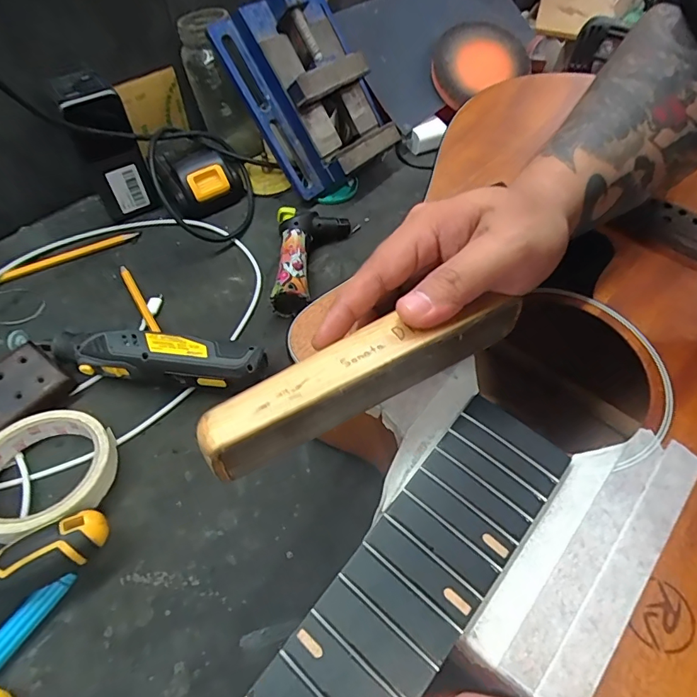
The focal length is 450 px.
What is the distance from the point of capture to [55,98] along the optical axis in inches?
15.81

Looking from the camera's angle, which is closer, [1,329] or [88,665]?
[88,665]

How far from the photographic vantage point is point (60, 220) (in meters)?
0.515

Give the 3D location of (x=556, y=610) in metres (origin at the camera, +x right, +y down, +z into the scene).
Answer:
(0.092, 0.117, 0.202)

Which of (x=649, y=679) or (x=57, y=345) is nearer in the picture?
(x=649, y=679)

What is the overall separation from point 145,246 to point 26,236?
13.7 cm

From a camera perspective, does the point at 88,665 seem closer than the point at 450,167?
Yes

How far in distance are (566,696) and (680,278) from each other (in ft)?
0.849

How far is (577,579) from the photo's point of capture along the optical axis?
209 millimetres

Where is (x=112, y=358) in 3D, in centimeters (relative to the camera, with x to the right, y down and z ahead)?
(-18.7, 0.8, 35.9)

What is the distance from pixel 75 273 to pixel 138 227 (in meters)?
0.081

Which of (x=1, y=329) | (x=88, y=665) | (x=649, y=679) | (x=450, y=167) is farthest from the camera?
(x=1, y=329)

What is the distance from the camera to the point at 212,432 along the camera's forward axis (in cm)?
17.9

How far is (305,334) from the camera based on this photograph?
0.918 ft

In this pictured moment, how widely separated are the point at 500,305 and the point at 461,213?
0.049m

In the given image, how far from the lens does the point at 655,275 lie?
0.305 meters

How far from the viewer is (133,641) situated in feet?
0.941

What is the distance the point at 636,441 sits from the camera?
24.3 cm

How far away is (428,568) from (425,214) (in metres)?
0.169

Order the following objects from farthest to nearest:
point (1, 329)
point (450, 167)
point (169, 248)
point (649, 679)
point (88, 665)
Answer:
point (169, 248)
point (1, 329)
point (450, 167)
point (88, 665)
point (649, 679)

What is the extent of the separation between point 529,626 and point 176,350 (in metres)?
0.295

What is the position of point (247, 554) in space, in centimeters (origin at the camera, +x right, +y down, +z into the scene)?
(-7.0, 14.4, 31.7)

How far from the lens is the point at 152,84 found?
49.0 cm
